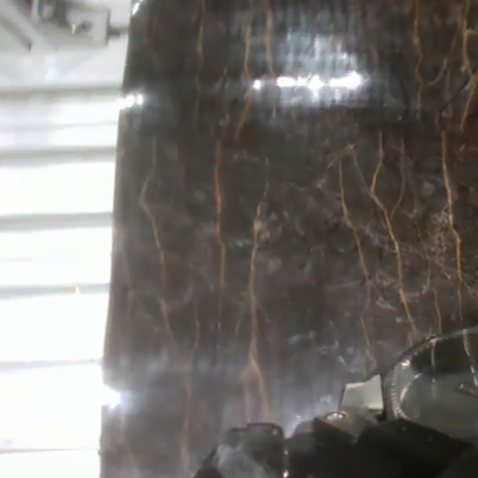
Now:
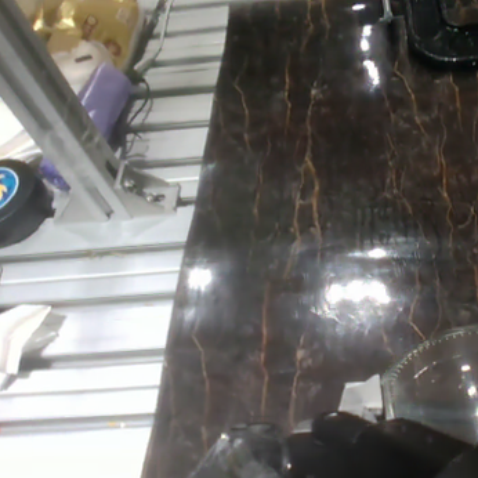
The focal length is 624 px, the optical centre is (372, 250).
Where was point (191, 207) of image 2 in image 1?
[124, 40]
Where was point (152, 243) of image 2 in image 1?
[84, 83]
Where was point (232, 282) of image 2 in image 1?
[178, 140]
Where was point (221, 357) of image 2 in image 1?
[174, 226]
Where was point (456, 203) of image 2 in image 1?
[428, 53]
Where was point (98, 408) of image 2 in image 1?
[49, 275]
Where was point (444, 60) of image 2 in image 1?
out of view
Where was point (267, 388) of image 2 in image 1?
[225, 261]
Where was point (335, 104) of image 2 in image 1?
out of view
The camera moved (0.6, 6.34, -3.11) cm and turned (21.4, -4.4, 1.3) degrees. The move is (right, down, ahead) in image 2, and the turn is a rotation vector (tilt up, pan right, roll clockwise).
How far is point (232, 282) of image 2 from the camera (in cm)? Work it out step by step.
Same point in image 1: (178, 140)
Lens distortion: small
Without the rotation = (178, 140) rotated by (-21.4, 4.4, -1.3) degrees = (229, 380)
Parallax in y = 380 - 282 = 98 px
Pixels from centre = 380 - 250 = 130 px
Depth = (focal length · move down - pixels from centre · move ahead) / parallax = (624 · 6.34 - 130 · (-3.11)) / 98 = (3956.16 - (-404.3)) / 98 = 4360.46 / 98 = 44.5 cm
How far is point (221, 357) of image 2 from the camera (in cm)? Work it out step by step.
Same point in image 1: (174, 226)
Lens distortion: small
Without the rotation = (174, 226) rotated by (-21.4, 4.4, -1.3) degrees = (218, 470)
Parallax in y = 470 - 357 = 113 px
Pixels from centre = 470 - 250 = 220 px
Depth = (focal length · move down - pixels from centre · move ahead) / parallax = (624 · 6.34 - 220 · (-3.11)) / 113 = (3956.16 - (-684.2)) / 113 = 4640.36 / 113 = 41.1 cm
